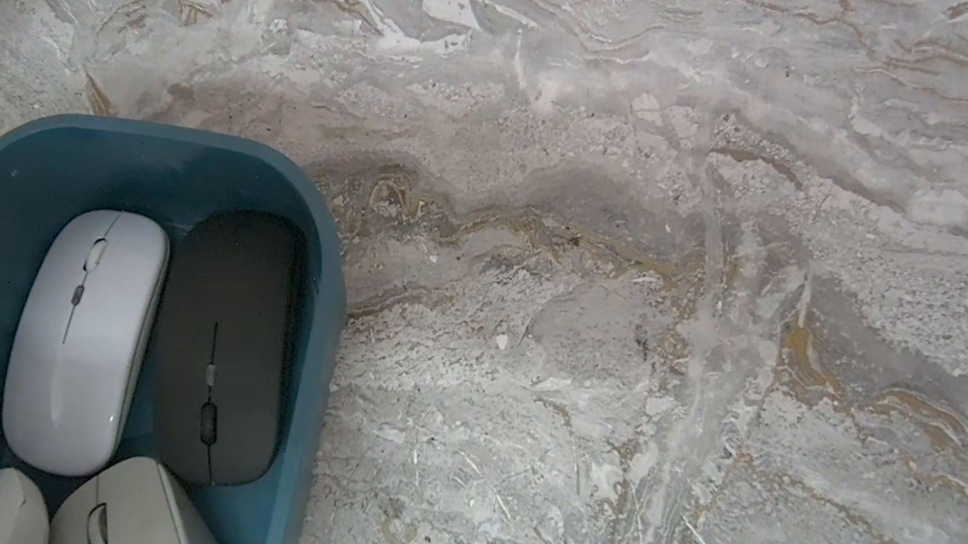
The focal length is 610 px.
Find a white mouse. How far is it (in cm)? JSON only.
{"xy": [96, 287], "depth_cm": 26.7}
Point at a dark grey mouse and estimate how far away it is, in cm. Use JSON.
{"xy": [224, 321], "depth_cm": 25.6}
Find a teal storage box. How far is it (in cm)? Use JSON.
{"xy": [71, 165], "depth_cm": 26.3}
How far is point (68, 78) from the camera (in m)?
0.33
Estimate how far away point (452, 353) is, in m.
0.27
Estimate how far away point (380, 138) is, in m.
0.30
